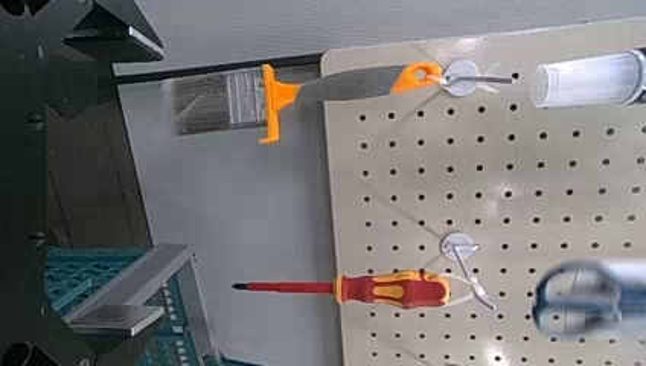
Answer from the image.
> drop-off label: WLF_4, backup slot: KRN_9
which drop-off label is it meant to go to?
WLF_4
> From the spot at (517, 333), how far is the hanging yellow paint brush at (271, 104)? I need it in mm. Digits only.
370
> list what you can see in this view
A paint brush, a screwdriver, blue-grey handles that look like scissors, a clear plastic tube or container, a pegboard with hooks, a teal crate and dark gripper parts.
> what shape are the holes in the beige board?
The holes in the board are small and round.
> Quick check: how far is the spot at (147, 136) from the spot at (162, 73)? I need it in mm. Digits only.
90
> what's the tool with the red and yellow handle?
a screwdriver
